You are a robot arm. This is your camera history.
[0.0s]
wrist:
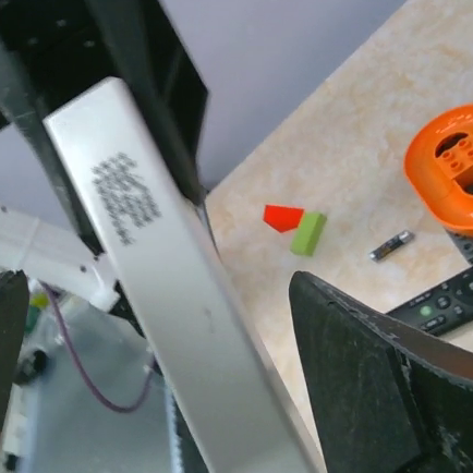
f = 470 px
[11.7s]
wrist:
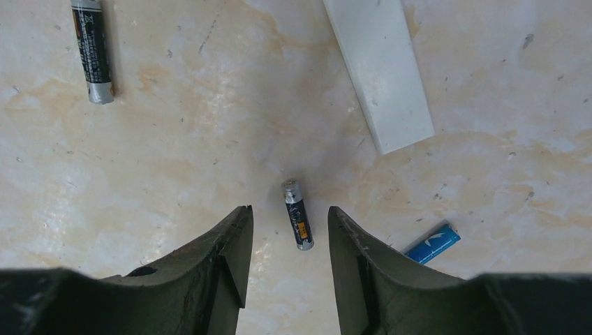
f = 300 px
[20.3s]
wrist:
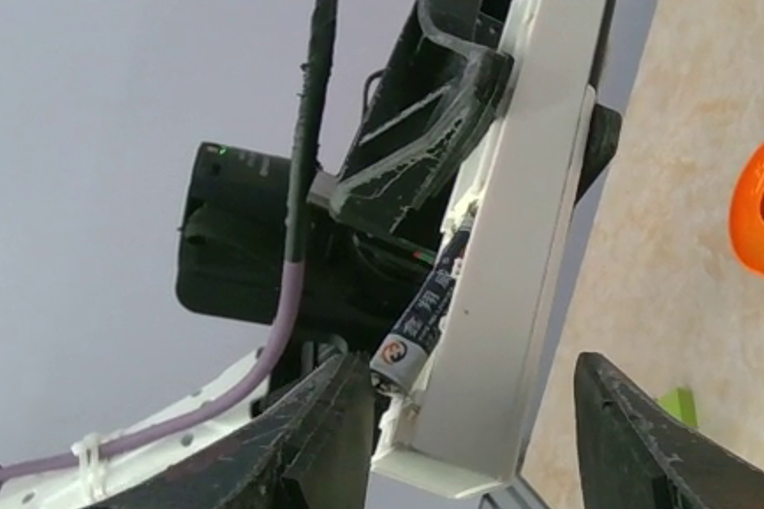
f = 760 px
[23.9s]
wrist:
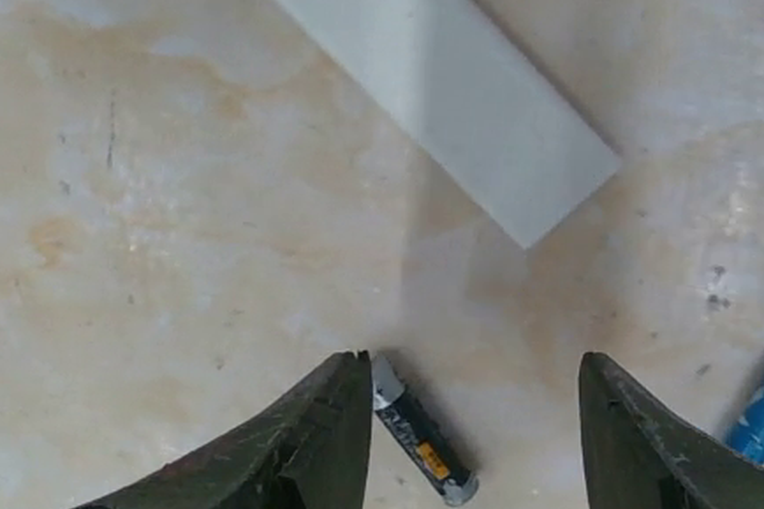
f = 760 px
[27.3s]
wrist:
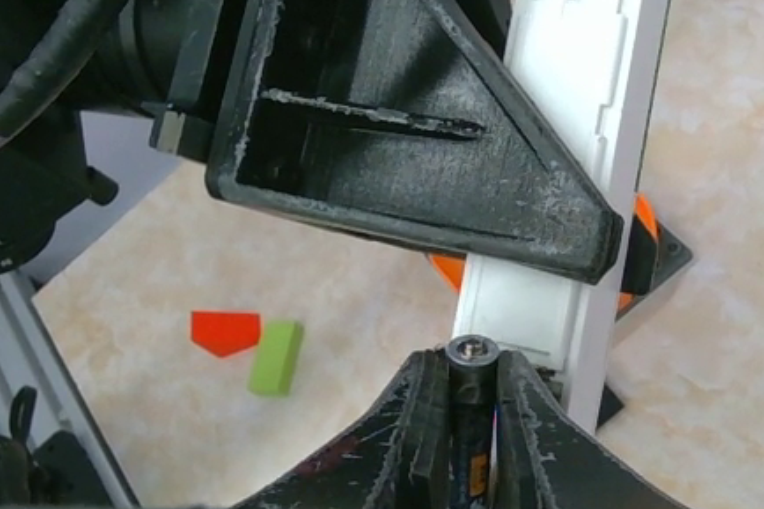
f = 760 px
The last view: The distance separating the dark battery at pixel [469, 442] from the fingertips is 1.5 cm.
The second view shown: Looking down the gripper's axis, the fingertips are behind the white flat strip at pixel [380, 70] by 3.8 cm.
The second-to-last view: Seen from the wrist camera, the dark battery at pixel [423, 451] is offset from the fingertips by 1.2 cm left.
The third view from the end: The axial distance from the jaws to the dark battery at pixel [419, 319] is 1.3 cm.
